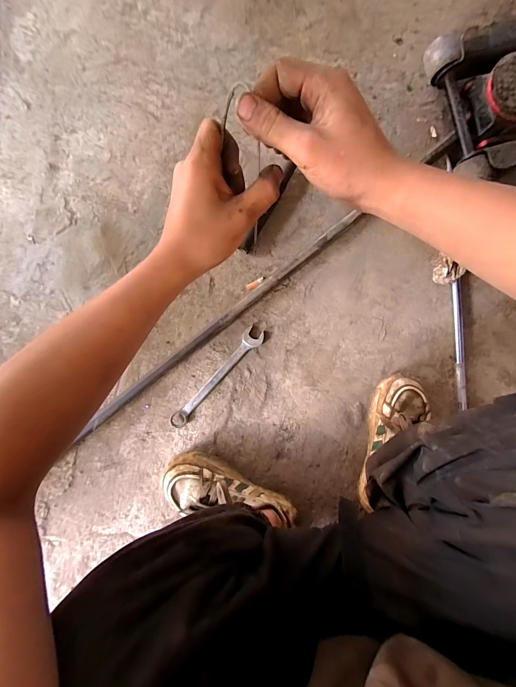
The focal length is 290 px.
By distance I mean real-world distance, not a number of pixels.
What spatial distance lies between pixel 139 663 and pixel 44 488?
1.861 ft

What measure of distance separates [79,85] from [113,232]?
29.7 cm

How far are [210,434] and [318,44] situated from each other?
0.794 meters

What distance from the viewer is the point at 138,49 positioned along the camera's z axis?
0.559 m

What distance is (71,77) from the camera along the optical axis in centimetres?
57.1

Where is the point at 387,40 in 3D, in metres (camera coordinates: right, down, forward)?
(0.257, -0.597, 0.539)

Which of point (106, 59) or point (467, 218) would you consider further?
point (106, 59)

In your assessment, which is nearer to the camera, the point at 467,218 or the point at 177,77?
the point at 467,218

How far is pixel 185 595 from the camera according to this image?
20.6cm

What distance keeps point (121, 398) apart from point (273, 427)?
294 millimetres

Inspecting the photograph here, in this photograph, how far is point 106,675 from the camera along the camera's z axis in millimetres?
161

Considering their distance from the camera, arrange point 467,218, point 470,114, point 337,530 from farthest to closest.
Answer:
point 470,114, point 337,530, point 467,218

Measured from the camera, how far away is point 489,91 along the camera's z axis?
0.455 m

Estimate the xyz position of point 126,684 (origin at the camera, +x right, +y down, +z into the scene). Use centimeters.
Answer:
(-6.7, 17.4, 16.0)

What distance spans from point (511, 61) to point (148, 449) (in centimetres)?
93.9

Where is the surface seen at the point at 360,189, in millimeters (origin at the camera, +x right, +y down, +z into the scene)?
(76, -113, 205)

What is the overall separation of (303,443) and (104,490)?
0.407 m

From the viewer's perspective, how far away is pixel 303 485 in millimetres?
596

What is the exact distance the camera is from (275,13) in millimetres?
550

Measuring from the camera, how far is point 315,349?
57.2cm

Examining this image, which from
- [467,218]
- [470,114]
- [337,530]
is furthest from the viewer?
[470,114]

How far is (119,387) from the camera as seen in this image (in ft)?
1.953
